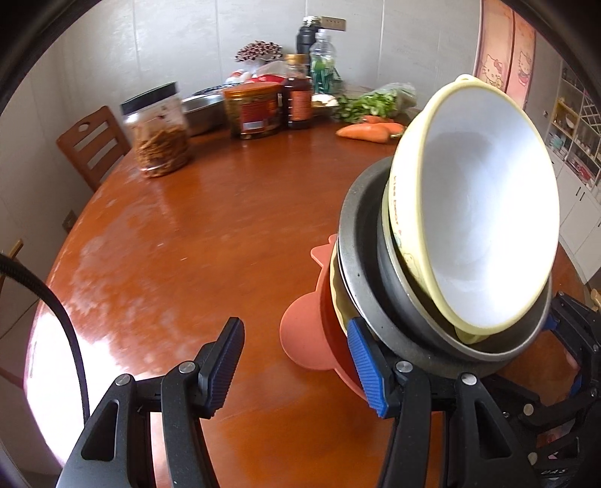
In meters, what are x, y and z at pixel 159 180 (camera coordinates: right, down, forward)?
(-0.210, -0.124, 0.289)

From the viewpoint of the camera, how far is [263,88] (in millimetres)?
295

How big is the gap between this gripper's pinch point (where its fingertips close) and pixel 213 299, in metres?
0.074

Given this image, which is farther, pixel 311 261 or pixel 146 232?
pixel 146 232

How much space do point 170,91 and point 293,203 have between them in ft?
0.831

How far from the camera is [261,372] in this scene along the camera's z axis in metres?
0.134

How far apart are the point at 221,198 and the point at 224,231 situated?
0.058 meters

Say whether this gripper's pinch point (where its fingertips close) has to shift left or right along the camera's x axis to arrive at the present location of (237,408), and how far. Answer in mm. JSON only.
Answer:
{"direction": "left", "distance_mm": 37}

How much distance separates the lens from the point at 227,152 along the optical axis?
0.327 metres

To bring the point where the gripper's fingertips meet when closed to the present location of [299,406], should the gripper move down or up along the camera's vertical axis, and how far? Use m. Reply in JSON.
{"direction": "down", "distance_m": 0.053}

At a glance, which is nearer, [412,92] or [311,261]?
[311,261]

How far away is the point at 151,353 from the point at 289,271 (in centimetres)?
12.8

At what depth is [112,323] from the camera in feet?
0.487

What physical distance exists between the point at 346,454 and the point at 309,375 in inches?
2.28

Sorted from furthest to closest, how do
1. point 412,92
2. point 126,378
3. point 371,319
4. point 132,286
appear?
point 412,92 → point 132,286 → point 371,319 → point 126,378

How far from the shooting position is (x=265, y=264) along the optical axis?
18.8cm

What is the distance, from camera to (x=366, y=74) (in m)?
0.863

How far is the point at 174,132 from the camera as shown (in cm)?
26.5

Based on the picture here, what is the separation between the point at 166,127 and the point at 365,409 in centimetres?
38.9

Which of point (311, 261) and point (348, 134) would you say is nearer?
point (311, 261)

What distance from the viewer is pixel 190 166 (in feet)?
0.998

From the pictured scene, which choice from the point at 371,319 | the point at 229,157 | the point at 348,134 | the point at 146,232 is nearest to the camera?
the point at 371,319

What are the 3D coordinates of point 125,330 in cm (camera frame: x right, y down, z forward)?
(-14.4, 5.7, 14.6)

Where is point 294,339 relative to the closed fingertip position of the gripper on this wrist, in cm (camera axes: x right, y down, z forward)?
(-0.2, 1.5, 1.2)

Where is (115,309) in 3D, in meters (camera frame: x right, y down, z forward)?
(-0.165, 0.043, 0.157)

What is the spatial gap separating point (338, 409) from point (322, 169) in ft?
0.873

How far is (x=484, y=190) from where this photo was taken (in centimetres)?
9.3
